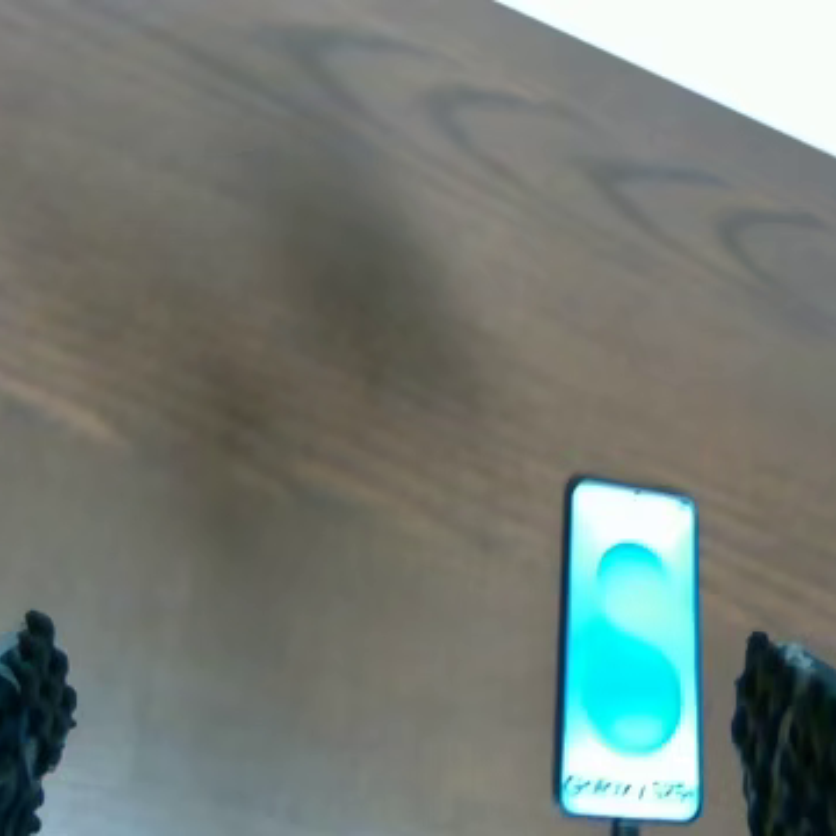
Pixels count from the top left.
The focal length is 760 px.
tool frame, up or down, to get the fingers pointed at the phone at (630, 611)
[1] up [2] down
[2] down
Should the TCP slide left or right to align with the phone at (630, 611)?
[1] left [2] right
[2] right
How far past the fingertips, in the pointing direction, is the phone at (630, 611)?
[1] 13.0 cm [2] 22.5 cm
[2] 22.5 cm
